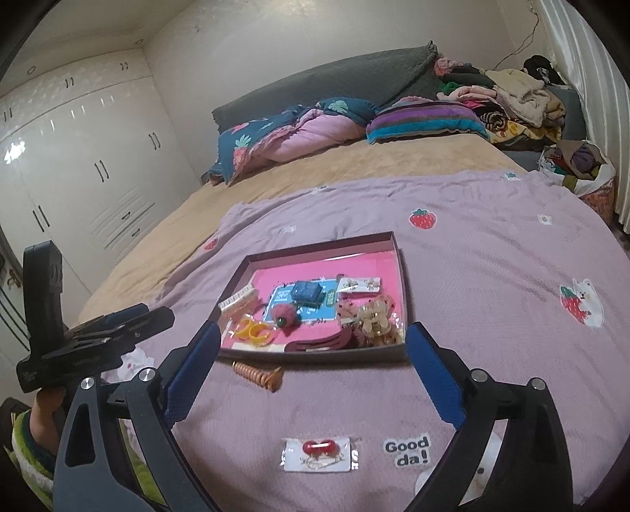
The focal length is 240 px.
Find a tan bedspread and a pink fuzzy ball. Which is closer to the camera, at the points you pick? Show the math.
Tan bedspread: at (136, 279), depth ≈ 76.3 cm
Pink fuzzy ball: at (283, 313), depth ≈ 34.1 cm
Comparison: 34.1 < 76.3
Closer: pink fuzzy ball
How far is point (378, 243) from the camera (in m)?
0.424
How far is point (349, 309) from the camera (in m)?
0.321
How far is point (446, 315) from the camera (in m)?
0.276
